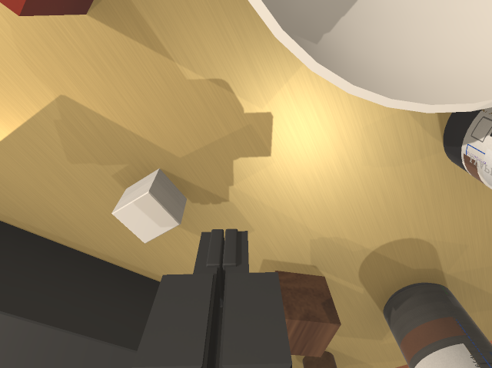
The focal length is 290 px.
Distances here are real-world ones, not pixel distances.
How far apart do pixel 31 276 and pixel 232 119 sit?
0.142m

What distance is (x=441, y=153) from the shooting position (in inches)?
6.38

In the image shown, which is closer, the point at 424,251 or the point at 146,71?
the point at 146,71

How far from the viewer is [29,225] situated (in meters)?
0.178

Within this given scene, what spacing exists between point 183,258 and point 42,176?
0.317ft

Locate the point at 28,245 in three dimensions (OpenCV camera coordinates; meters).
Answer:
(-0.130, 0.037, 0.173)

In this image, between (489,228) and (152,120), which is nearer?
(152,120)

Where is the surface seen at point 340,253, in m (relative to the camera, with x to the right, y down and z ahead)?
(0.065, 0.048, 0.200)

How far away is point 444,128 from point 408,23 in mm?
66

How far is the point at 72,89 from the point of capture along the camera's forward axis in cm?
13.7

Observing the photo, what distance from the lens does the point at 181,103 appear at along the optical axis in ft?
0.467

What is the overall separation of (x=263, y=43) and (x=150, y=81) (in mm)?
55

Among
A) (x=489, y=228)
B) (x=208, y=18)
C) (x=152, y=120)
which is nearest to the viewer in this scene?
(x=208, y=18)

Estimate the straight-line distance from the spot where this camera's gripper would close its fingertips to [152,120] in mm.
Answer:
75

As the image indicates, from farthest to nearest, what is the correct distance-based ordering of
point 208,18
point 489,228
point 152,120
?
point 489,228 → point 152,120 → point 208,18

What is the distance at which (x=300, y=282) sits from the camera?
201 mm

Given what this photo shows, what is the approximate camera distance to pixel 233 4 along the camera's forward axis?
0.400 ft

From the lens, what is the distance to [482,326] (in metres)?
0.252

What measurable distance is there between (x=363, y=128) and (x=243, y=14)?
0.271ft

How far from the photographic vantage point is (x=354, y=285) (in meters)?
0.218

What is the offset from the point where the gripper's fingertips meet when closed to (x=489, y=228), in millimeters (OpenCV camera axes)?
(174, -3, 50)

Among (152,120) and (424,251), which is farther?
(424,251)

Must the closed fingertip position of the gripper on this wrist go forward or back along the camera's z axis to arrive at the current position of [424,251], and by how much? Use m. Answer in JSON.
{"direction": "forward", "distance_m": 0.059}

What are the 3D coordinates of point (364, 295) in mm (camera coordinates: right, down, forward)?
(92, 86, 224)

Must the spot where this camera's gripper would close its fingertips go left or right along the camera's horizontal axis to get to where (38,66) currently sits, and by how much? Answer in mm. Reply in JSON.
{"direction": "left", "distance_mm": 85}

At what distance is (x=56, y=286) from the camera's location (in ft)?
0.540

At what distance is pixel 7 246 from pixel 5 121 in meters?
0.073
